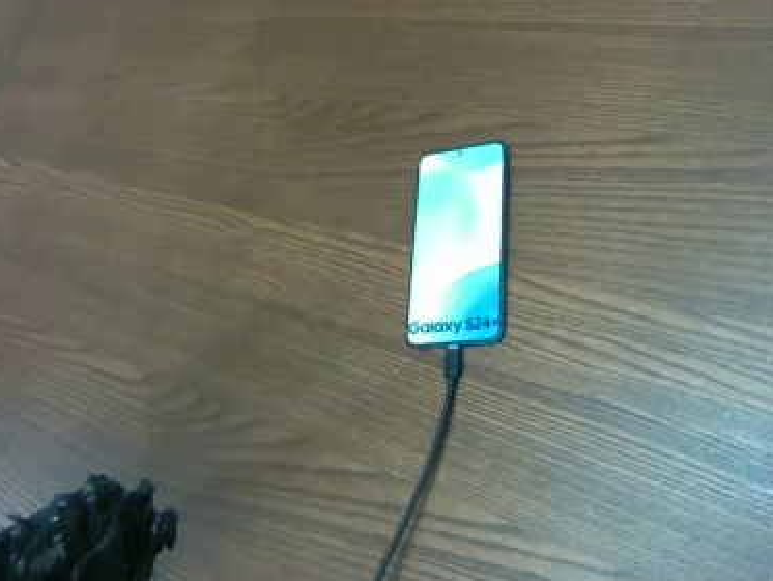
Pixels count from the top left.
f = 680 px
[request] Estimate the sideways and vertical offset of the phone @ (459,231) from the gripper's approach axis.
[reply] left: 1.8 cm, then down: 11.3 cm
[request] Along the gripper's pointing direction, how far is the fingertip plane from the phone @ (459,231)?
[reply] 40.4 cm
